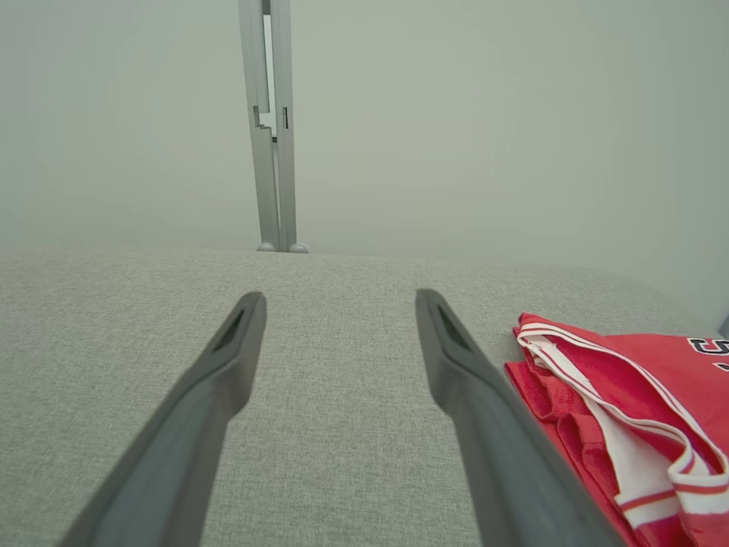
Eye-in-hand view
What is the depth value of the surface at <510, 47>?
600 millimetres
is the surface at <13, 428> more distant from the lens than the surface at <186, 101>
no
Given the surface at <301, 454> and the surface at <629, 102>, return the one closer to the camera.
the surface at <301, 454>
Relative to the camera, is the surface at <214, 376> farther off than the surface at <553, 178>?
no
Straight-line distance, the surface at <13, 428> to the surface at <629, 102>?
868 millimetres
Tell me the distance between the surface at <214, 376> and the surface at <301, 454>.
168 millimetres
